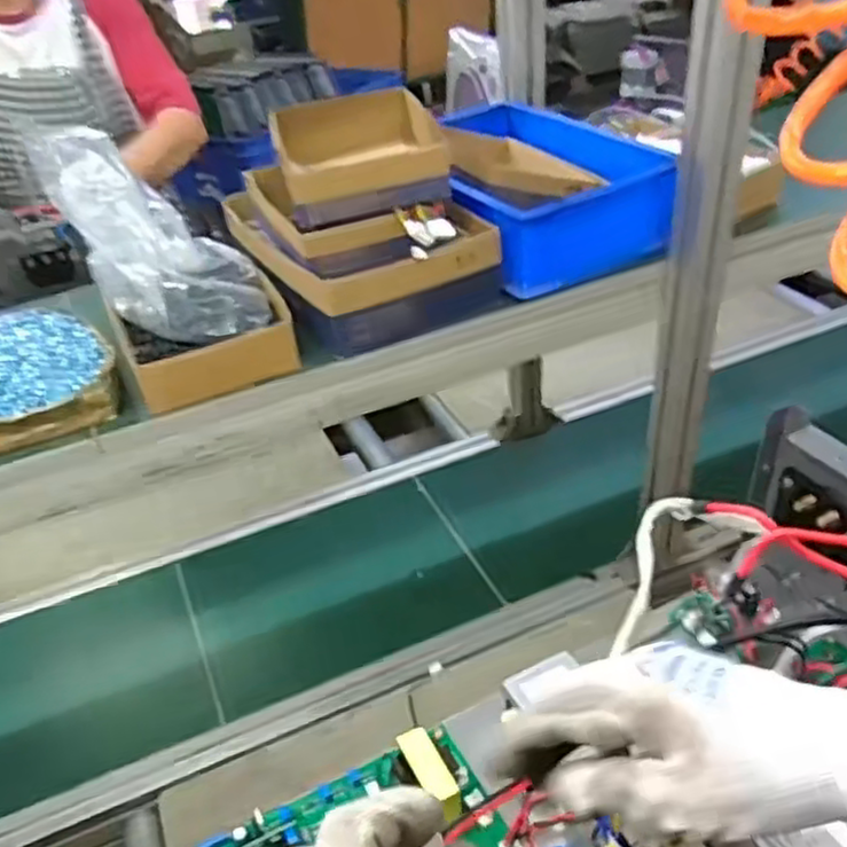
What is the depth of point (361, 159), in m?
0.691
